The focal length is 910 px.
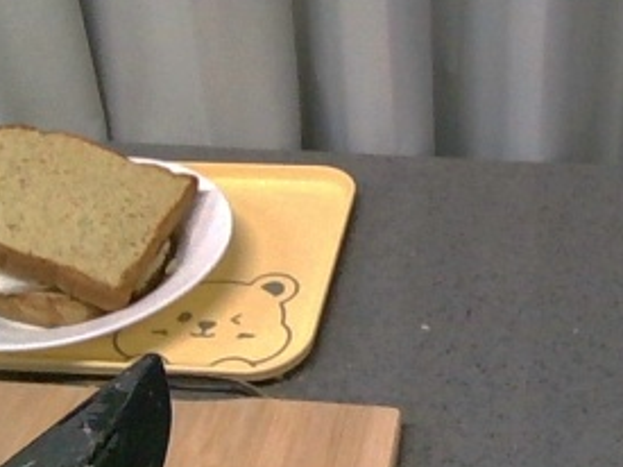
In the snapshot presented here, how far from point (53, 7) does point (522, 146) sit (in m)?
0.381

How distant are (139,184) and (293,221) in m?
0.128

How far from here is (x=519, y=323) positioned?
1.768ft

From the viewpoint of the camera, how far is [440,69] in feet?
2.353

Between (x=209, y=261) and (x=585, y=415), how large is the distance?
23.5cm

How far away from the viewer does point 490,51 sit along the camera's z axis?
693 millimetres

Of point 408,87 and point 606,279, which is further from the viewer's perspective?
point 408,87

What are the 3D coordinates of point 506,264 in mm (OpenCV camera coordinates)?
(129, 20, 590)

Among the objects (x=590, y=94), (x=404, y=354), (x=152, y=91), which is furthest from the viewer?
(x=152, y=91)

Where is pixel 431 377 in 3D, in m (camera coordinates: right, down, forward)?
(0.068, 0.080, 0.508)

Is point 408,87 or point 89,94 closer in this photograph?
point 408,87

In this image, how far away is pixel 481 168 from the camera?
701mm

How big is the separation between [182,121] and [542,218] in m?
0.310

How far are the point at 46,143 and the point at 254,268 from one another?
14.9 cm

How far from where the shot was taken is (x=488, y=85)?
71.1 centimetres

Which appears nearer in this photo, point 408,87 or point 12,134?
point 12,134

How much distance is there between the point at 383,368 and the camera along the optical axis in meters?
0.518

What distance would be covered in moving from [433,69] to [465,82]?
2.9 centimetres

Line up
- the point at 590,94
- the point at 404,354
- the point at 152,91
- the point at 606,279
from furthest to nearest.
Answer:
1. the point at 152,91
2. the point at 590,94
3. the point at 606,279
4. the point at 404,354

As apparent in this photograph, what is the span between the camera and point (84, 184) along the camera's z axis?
557 millimetres

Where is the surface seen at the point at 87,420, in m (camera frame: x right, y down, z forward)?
(-0.021, 0.018, 0.091)

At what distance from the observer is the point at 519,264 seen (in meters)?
0.589

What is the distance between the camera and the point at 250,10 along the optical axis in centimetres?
68.8
